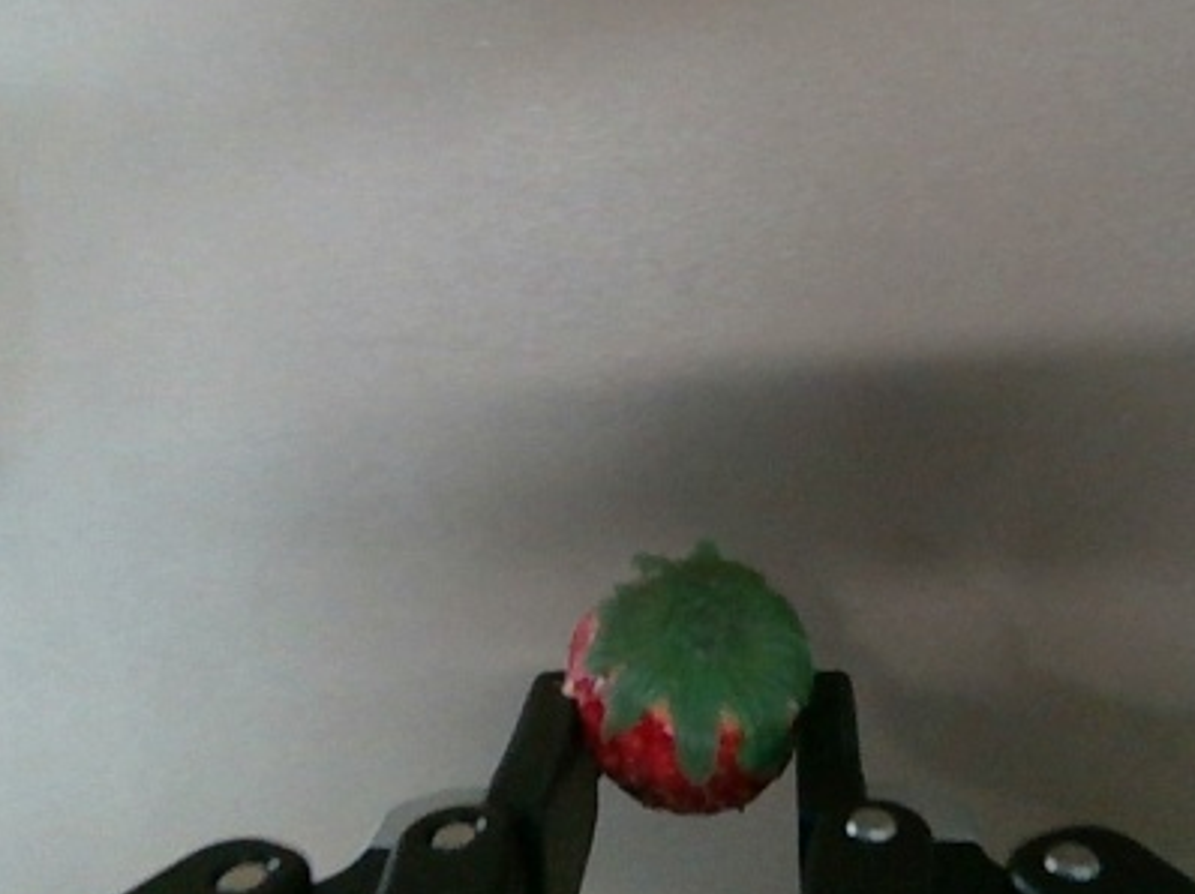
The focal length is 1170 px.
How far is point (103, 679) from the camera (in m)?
0.286
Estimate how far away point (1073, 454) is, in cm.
15.9
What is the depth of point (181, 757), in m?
0.271
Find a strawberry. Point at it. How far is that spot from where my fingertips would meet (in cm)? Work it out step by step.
Where the fingertips would meet: pixel (693, 736), depth: about 16.4 cm
Strawberry: pixel (683, 676), depth: about 14.3 cm
Forward = object depth - fingertip depth = 14.3 - 16.4 = -2.1 cm
Right of the fingertips: about 0.0 cm
Down from the fingertips: about -1.5 cm
Straight-line distance = sqrt(forward^2 + right^2 + down^2) = sqrt((-2.1)^2 + 0.0^2 + (-1.5)^2) = 2.6 cm
